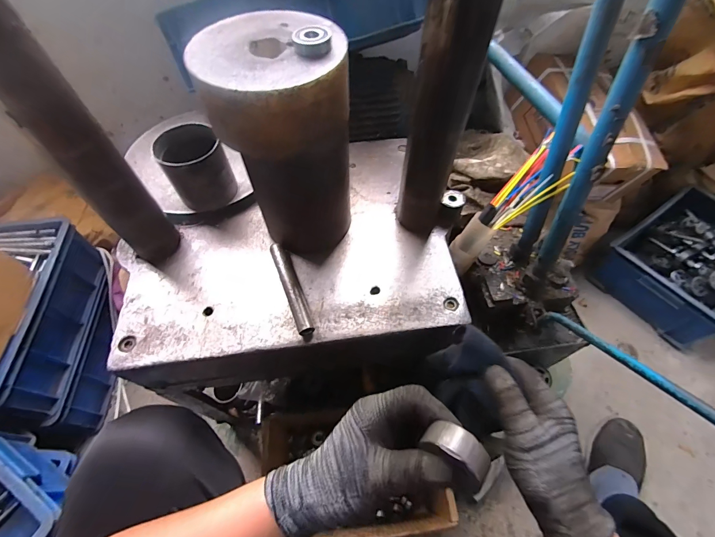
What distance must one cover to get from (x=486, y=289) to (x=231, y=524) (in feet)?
1.523

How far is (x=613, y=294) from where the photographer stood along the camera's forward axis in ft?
3.033

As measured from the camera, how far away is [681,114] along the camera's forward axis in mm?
782

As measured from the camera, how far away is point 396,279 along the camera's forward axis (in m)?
0.471

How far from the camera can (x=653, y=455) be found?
72.4 centimetres

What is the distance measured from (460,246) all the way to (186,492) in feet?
1.590

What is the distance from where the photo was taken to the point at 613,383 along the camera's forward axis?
0.788 meters

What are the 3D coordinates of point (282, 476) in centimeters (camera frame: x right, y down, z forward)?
(-6.4, 17.6, 28.2)

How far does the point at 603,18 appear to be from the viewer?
1.099ft

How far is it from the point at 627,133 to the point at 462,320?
2.310 ft

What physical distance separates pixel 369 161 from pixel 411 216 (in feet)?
0.532

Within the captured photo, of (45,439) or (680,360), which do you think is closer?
(45,439)

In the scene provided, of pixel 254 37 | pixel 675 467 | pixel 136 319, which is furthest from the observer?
pixel 675 467

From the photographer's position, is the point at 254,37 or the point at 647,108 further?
the point at 647,108

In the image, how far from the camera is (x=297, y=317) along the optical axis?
0.420 m

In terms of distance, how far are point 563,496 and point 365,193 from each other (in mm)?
445

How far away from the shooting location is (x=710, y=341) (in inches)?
32.86

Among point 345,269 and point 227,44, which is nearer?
point 227,44

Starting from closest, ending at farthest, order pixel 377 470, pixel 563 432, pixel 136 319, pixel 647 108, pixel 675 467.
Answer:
pixel 377 470 → pixel 563 432 → pixel 136 319 → pixel 675 467 → pixel 647 108

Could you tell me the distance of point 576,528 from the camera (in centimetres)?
26.2

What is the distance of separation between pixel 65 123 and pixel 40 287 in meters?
0.506

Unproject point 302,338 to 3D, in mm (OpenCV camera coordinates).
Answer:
(-70, 89, 423)

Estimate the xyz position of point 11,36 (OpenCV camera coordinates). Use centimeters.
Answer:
(-26.2, -17.6, 25.1)
